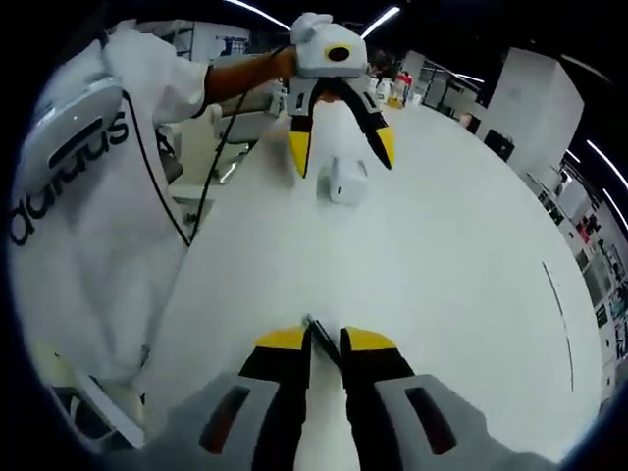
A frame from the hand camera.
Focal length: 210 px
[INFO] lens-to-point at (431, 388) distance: 0.049 metres
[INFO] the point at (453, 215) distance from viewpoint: 0.258 metres
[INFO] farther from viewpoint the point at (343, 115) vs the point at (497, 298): the point at (343, 115)
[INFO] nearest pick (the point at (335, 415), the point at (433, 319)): the point at (335, 415)
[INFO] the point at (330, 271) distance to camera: 0.163 metres
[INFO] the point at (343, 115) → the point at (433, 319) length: 0.515 metres
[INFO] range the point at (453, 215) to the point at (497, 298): 0.136 metres
